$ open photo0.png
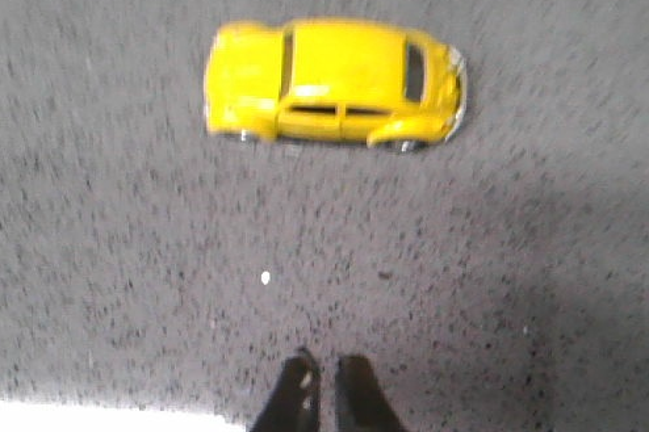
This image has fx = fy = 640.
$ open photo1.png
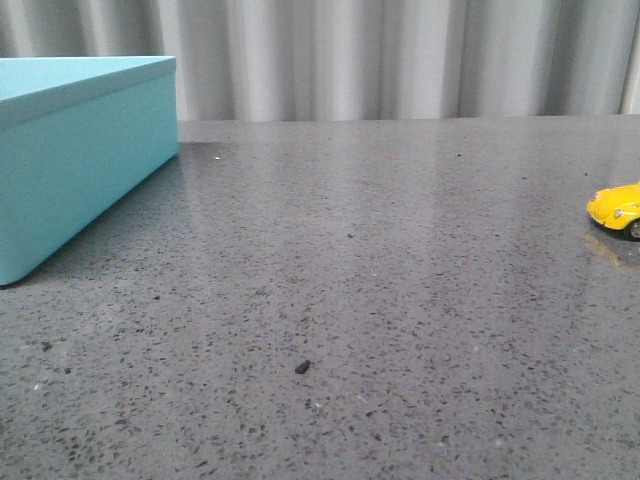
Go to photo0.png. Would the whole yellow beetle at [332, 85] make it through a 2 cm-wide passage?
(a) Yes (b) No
(b) No
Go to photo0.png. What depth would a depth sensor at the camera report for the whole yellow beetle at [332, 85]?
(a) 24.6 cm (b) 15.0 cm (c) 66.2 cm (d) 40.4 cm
(a) 24.6 cm
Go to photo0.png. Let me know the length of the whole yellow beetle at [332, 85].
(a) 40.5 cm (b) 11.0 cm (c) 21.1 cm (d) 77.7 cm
(b) 11.0 cm
